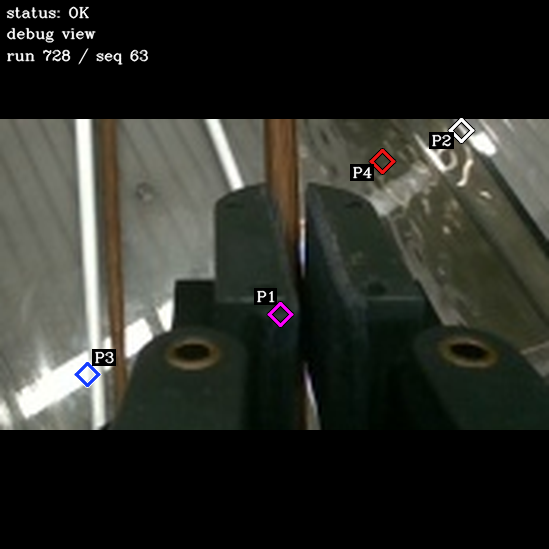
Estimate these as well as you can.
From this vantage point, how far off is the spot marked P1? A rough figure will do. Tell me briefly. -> 3in.
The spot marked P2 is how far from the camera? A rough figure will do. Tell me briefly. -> 9in from the camera.
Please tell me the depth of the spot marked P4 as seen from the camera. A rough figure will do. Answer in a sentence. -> The spot marked P4 sits about 10in away.
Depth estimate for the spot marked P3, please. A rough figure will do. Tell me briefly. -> Close to 10in.
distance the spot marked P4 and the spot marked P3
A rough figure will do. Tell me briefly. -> ~5in
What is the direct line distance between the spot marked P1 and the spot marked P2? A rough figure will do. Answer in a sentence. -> It comes to 7in.
